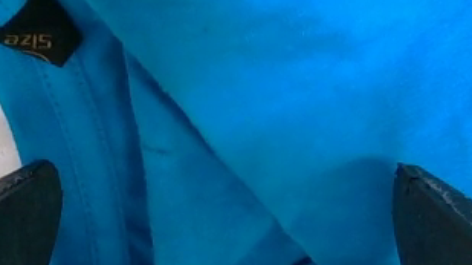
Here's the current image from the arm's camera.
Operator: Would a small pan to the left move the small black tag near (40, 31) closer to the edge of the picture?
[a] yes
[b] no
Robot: b
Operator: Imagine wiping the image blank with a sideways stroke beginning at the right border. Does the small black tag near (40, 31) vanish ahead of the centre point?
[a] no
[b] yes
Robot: a
